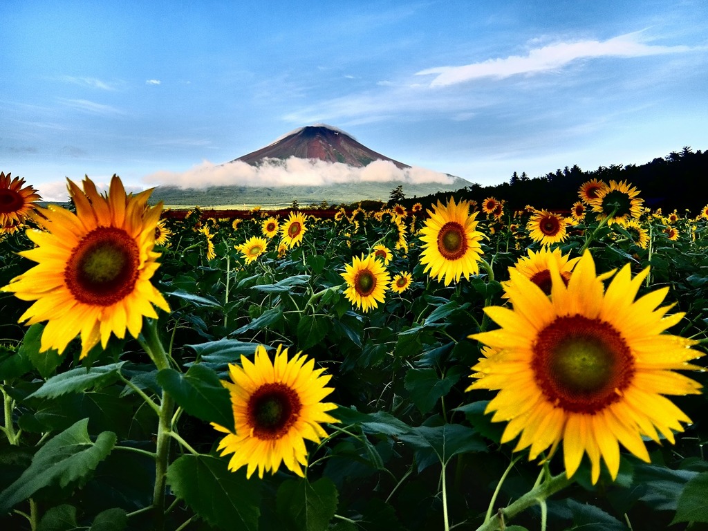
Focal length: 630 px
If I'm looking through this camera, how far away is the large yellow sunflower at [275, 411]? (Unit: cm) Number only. 81.9
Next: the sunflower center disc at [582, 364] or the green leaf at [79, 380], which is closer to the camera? sunflower center disc
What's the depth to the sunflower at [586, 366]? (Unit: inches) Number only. 24.3
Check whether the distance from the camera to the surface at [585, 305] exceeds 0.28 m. yes
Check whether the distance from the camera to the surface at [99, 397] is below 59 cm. no
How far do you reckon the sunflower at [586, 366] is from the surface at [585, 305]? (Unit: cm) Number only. 6.1
